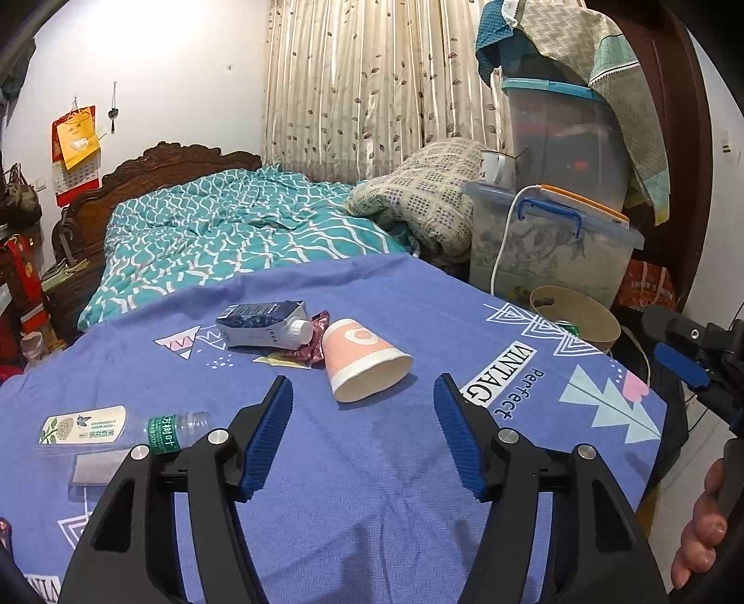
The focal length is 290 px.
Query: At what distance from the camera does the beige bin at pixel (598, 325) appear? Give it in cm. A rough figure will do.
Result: About 47 centimetres from the camera.
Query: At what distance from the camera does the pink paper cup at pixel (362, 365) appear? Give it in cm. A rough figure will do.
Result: About 27 centimetres from the camera.
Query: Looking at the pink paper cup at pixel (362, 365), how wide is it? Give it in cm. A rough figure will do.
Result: Just about 9 centimetres.
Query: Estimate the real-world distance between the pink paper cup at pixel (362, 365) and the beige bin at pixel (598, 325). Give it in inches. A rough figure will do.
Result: roughly 22 inches
